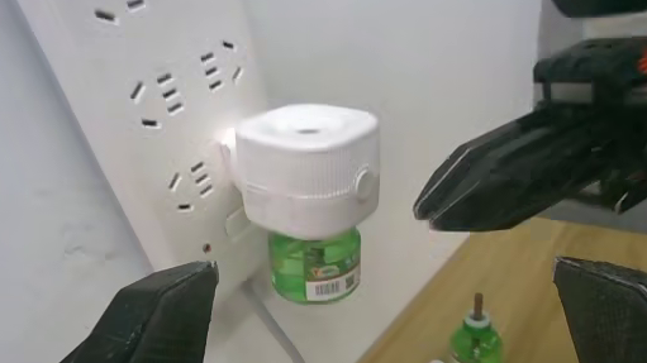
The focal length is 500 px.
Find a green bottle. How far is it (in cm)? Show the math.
Location: (313, 271)
Edge pixels: (271, 271), (359, 264)
Apparent size = sqrt((359 - 271)^2 + (271 - 264)^2) = 88 px
Actual size: about 4.1 cm
Distance = focal length * actual size / apparent size = 500 * 4.1 / 88 = 23.3 cm
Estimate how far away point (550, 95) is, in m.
0.189
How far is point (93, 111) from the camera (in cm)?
18.0
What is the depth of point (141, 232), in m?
0.215
